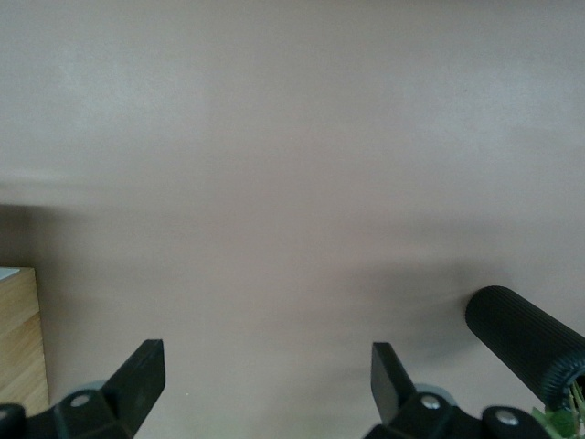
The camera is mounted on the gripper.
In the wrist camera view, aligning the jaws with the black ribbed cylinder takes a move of 12.4 inches to the right and 5.1 inches down.
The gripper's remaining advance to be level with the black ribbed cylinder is 9.8 inches.
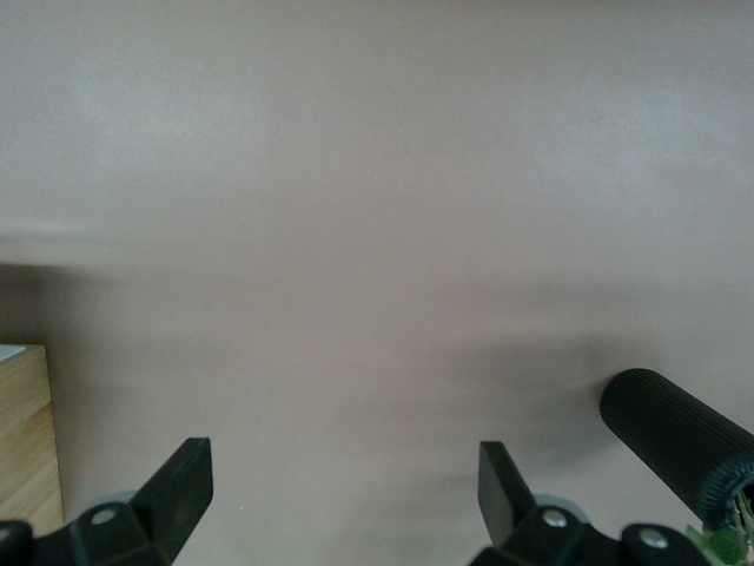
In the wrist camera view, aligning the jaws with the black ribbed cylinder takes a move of 12.4 inches to the right and 5.1 inches down.
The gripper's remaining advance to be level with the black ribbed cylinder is 9.8 inches.
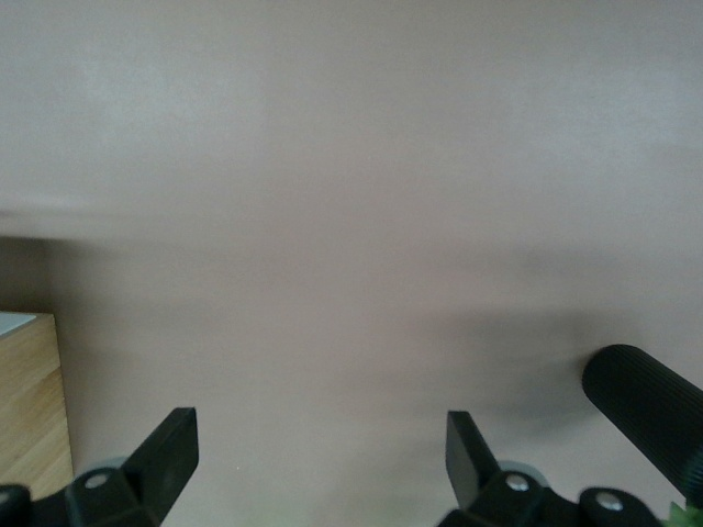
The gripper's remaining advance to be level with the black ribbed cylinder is 10.5 inches.
